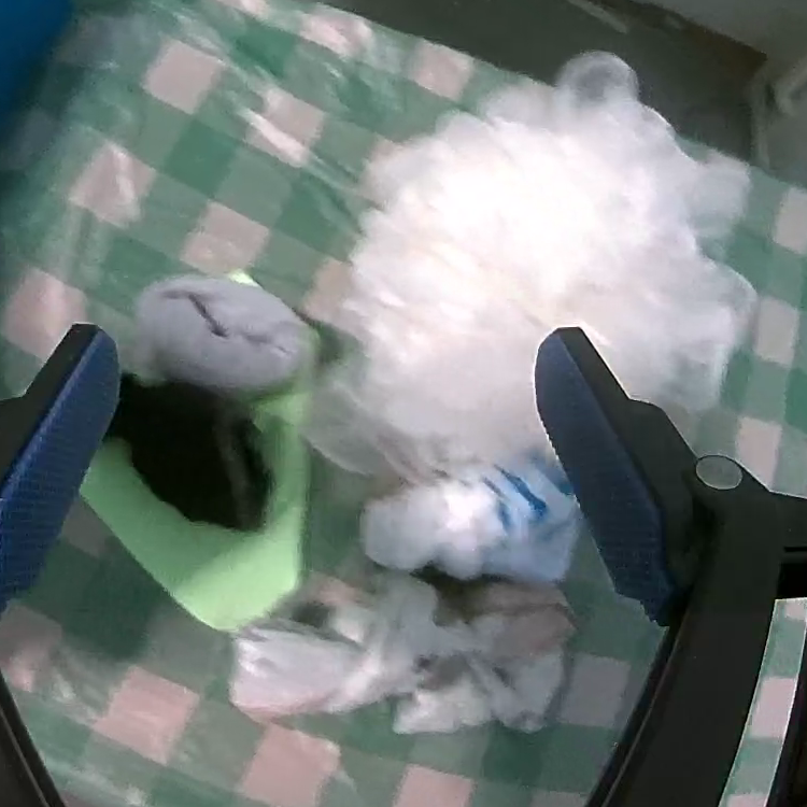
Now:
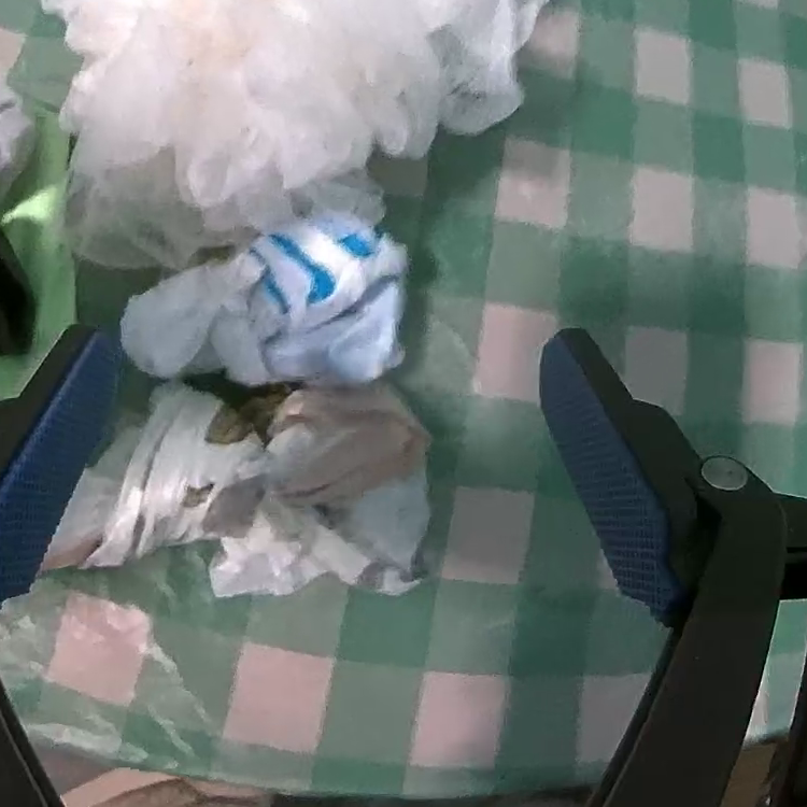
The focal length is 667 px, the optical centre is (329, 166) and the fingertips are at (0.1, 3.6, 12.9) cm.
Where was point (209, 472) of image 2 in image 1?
[435, 647]
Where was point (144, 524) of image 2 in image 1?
[376, 683]
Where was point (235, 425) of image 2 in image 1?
[448, 611]
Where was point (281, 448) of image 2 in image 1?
[483, 629]
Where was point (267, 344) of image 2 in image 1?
[488, 552]
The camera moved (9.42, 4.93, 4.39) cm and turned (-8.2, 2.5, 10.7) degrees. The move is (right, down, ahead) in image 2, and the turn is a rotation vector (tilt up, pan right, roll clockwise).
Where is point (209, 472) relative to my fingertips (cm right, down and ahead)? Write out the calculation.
Same point in image 1: (435, 647)
Lens distortion: too large to triangulate
Depth ≈ 17.5 cm
Right of the camera ≈ -3.5 cm
Down from the camera ≈ 8.8 cm
From the fingertips = (right, down, depth) − fingertips = (-3.5, 8.8, 17.5) − (0.1, 3.6, 12.9) = (-3.6, 5.2, 4.6) cm
Between the fingers? no
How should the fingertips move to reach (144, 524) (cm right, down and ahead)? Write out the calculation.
Same point in image 1: (376, 683)
Lens distortion: too large to triangulate
Depth ≈ 16.8 cm
Right of the camera ≈ -5.4 cm
Down from the camera ≈ 10.4 cm
From the fingertips = (right, down, depth) − fingertips = (-5.4, 10.4, 16.8) − (0.1, 3.6, 12.9) = (-5.5, 6.8, 3.9) cm
Between the fingers? no
